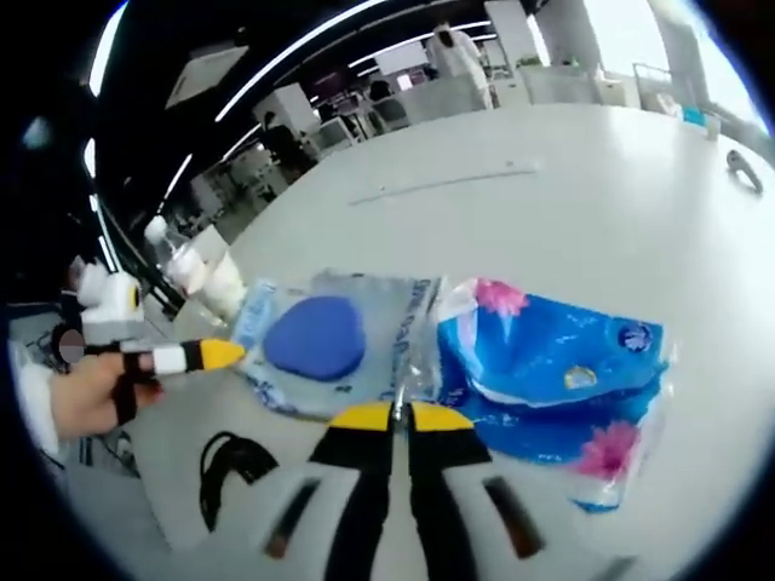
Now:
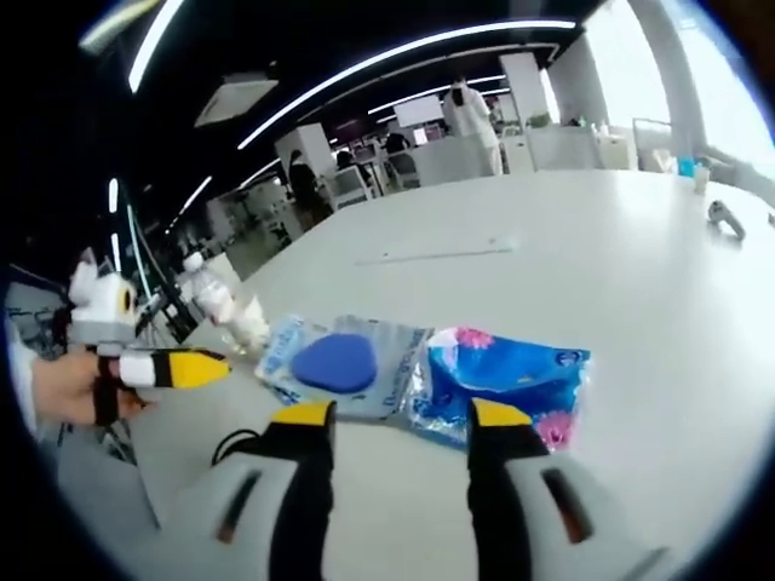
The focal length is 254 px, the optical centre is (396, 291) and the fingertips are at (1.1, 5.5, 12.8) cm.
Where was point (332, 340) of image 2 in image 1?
[309, 306]
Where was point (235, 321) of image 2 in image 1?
[204, 289]
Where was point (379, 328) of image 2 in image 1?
[366, 284]
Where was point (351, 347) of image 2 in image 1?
[332, 315]
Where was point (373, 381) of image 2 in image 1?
[360, 365]
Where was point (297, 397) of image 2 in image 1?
[268, 389]
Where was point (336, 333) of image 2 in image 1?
[313, 296]
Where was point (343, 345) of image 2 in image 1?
[322, 312]
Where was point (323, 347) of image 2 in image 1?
[299, 317]
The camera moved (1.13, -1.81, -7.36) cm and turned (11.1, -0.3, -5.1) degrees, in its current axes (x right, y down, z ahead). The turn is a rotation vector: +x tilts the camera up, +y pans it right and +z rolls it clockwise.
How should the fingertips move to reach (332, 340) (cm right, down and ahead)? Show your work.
Same point in image 1: (309, 306)
Lens distortion: too large to triangulate
Estimated depth ≈ 28.7 cm
Right of the camera ≈ -7.5 cm
Down from the camera ≈ 5.8 cm
Offset = (right, down, depth) − fingertips = (-7.5, 5.8, 28.7) − (1.1, 5.5, 12.8) = (-8.6, 0.3, 15.9) cm
Between the fingers? no
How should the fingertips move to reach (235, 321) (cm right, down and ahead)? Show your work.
Same point in image 1: (204, 289)
Lens distortion: too large to triangulate
Estimated depth ≈ 27.5 cm
Right of the camera ≈ -20.5 cm
Down from the camera ≈ 3.9 cm
Offset = (right, down, depth) − fingertips = (-20.5, 3.9, 27.5) − (1.1, 5.5, 12.8) = (-21.6, -1.6, 14.7) cm
Between the fingers? no
